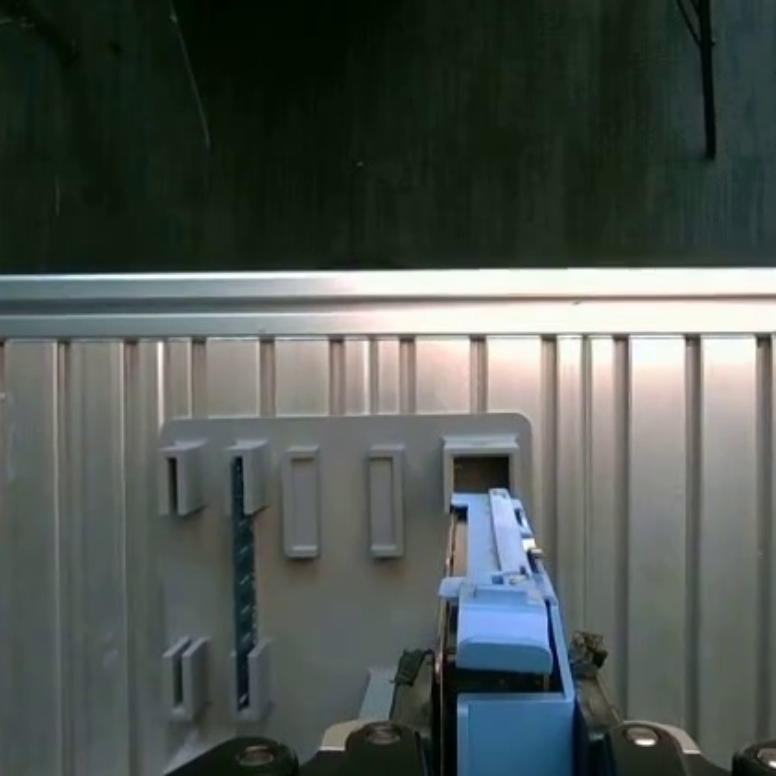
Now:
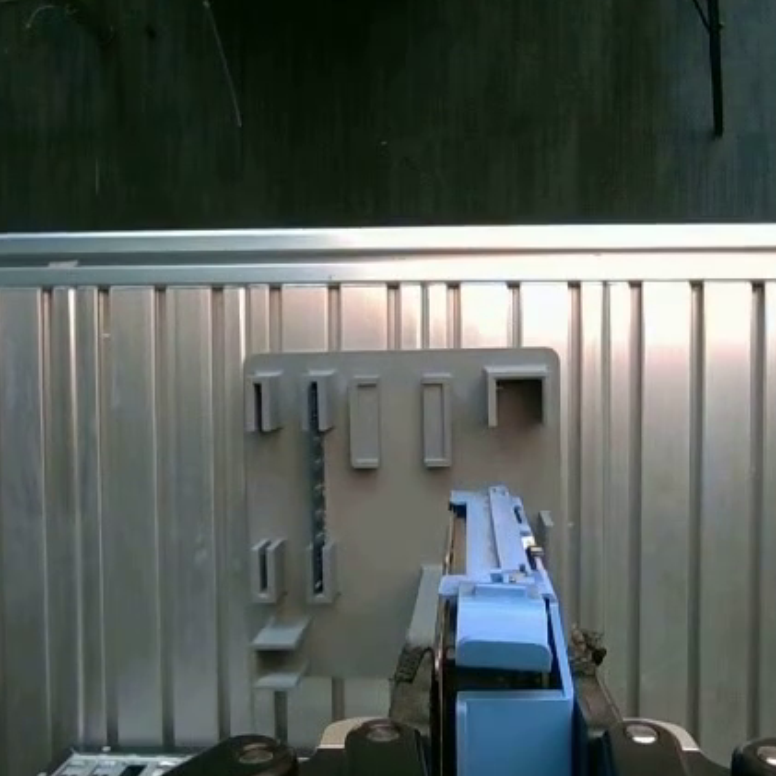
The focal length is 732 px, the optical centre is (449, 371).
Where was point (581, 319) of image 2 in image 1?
[557, 380]
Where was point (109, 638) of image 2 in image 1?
[1, 755]
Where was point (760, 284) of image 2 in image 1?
[766, 338]
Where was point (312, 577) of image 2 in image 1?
[236, 690]
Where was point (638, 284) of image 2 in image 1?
[624, 338]
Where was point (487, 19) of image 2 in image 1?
[468, 35]
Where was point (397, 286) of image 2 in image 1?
[341, 340]
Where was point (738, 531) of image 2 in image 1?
[742, 629]
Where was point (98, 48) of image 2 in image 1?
[59, 65]
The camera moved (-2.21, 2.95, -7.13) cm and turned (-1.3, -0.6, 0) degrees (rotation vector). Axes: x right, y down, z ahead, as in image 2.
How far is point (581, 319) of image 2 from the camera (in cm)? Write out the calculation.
Same point in image 1: (557, 380)
Lens distortion: small
With the camera's turn undone = (557, 380) rotated by (1.3, 0.6, 0) degrees = (565, 363)
Disparity in y = 363 - 319 = 44 px
Pixels from centre = 363 - 371 = -8 px
Depth = (focal length * move down - pixels from centre * move ahead) / disparity = (732 * 2.95 - (-8) * (-7.13)) / 44 = (2159.4 - 57.04) / 44 = 2102.36 / 44 = 47.8 cm
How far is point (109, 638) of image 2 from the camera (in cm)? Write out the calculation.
Same point in image 1: (1, 755)
Lens distortion: small
With the camera's turn undone = (1, 755) rotated by (1.3, 0.6, 0) degrees = (17, 732)
Disparity in y = 732 - 638 = 94 px
Pixels from centre = 732 - 371 = 361 px
Depth = (focal length * move down - pixels from centre * move ahead) / disparity = (732 * 2.95 - 361 * (-7.13)) / 94 = (2159.4 - (-2573.93)) / 94 = 4733.33 / 94 = 50.4 cm
